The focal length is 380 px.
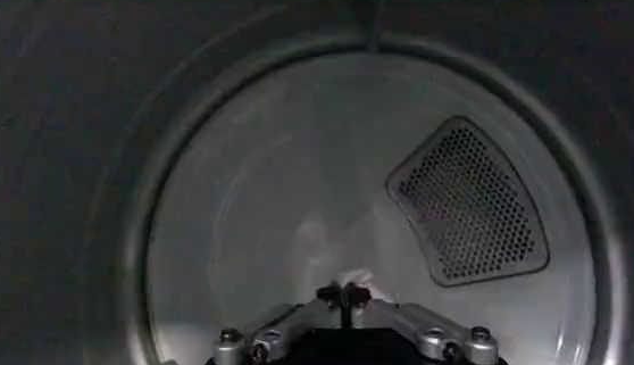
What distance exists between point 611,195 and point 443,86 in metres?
0.256

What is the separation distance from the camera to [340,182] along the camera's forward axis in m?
0.591

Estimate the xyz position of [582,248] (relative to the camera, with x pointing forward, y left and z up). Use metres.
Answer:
(0.501, -0.359, -0.089)

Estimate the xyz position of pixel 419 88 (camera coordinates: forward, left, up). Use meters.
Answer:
(0.557, -0.154, 0.141)

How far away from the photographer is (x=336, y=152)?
0.588 meters

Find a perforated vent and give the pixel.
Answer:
(467, 201)

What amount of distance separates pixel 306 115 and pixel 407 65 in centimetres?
16.8

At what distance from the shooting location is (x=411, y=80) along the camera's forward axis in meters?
0.557

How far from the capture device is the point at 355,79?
566mm

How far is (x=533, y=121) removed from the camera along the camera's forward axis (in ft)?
1.670

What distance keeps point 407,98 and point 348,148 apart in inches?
4.60

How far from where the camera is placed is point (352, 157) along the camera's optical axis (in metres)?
0.588

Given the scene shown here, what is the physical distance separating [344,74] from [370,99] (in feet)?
0.180

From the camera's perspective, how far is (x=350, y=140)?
0.586 m

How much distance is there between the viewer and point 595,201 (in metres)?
0.484
